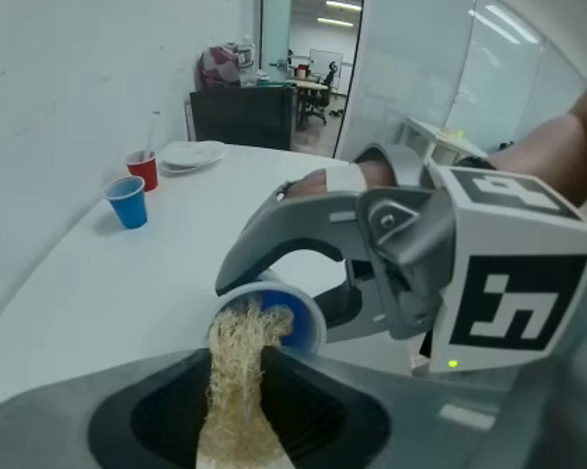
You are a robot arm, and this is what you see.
| point (x=332, y=146) z-depth | 326 centimeters |
| distance camera to point (x=336, y=354) | 24 centimeters |
| point (x=269, y=322) distance from lens | 12 centimeters |
| point (x=289, y=326) vs point (x=415, y=262) nearer | point (x=415, y=262) |
| point (x=240, y=178) camera range | 49 centimeters |
| point (x=398, y=114) camera range | 212 centimeters |
| Euclidean point (x=415, y=262)–point (x=398, y=114) | 266 centimeters |
